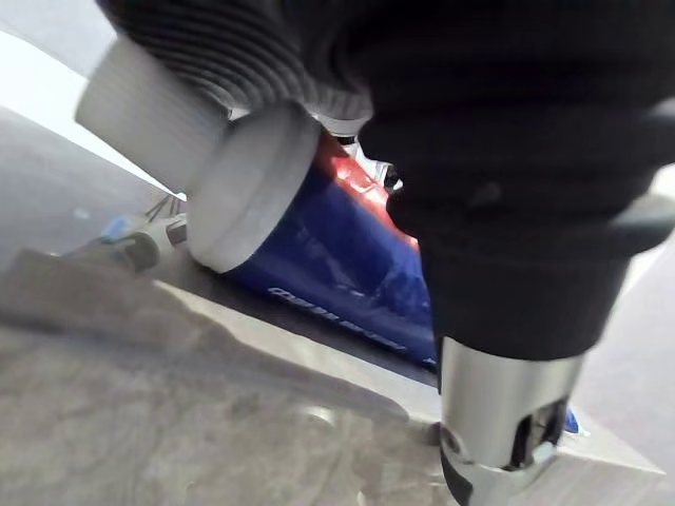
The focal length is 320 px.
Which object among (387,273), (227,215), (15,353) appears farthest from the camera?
(387,273)

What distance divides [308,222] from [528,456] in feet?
0.222

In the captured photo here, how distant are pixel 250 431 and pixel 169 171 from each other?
5.4 cm

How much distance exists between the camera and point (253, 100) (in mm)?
63

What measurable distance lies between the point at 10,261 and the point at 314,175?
0.191 ft

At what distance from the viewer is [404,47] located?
1.55 inches

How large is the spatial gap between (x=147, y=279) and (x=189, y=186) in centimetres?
2.1

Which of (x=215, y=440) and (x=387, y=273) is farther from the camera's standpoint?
(x=387, y=273)

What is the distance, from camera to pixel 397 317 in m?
0.100

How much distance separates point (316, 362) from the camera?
7.5 centimetres

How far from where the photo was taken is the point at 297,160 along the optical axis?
7.0 cm

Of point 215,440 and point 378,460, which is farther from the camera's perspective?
point 378,460

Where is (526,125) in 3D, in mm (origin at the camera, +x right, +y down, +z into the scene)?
(25, -19, 44)

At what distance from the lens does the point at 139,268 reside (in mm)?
66

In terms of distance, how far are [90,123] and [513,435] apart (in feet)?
0.329

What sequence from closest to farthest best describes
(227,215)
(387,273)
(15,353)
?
(15,353), (227,215), (387,273)

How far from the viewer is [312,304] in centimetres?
8.9

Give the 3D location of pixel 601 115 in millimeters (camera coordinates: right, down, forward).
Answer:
(28, -16, 34)

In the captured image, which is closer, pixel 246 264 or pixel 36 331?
pixel 36 331

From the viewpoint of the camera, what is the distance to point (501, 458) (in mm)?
65

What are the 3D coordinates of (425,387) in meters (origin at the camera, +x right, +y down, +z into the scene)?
(0.025, 0.040, 0.102)

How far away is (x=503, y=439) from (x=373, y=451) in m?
0.036

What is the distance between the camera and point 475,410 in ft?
0.204
